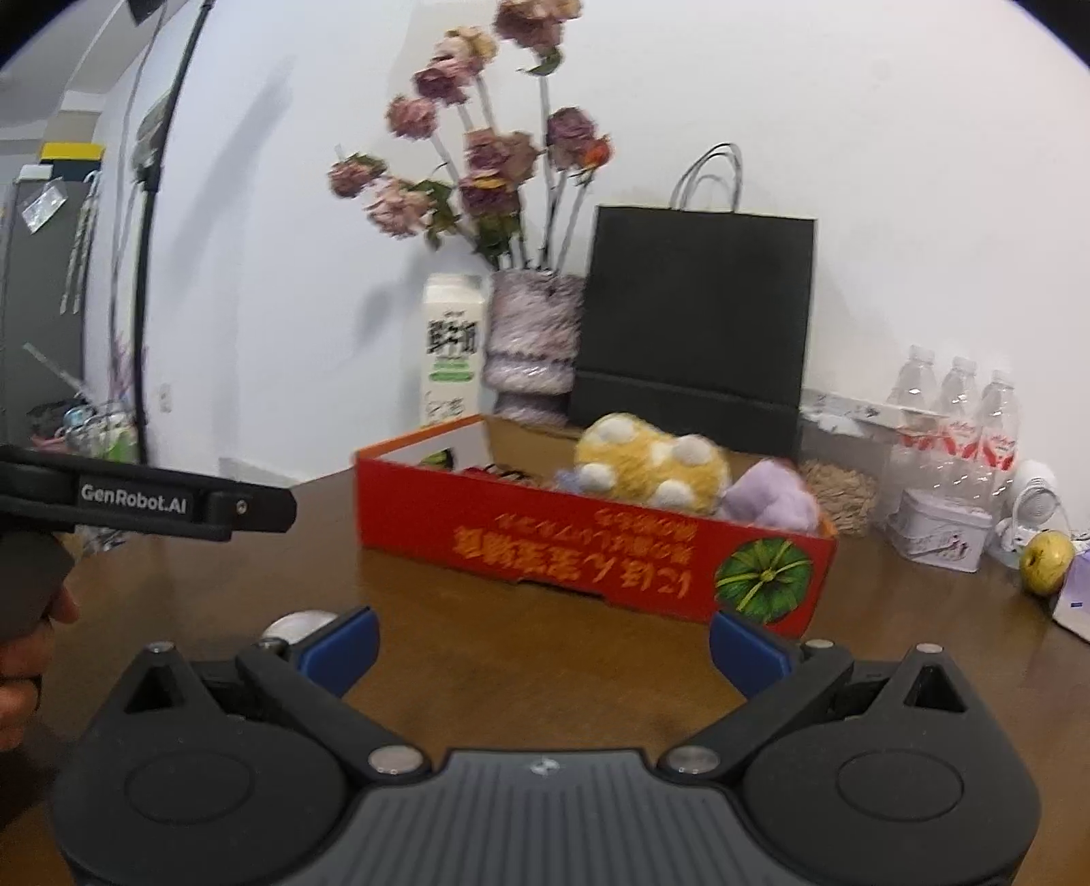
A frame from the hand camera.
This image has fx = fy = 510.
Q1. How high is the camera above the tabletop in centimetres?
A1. 16.2

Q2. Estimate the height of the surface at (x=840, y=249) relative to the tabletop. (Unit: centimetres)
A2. 32.5

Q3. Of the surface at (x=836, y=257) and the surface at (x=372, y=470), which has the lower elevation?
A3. surface at (x=372, y=470)

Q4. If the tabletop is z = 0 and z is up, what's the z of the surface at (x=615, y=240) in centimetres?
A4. 27.8

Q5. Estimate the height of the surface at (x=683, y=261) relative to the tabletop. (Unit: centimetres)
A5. 25.8

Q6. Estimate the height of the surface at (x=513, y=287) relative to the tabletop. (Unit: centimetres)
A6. 21.5

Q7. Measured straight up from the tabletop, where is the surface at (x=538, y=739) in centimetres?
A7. 0.0

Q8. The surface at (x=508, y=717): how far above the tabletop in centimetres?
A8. 0.0

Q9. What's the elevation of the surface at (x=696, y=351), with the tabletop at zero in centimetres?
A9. 16.2

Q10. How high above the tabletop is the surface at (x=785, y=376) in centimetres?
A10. 15.2

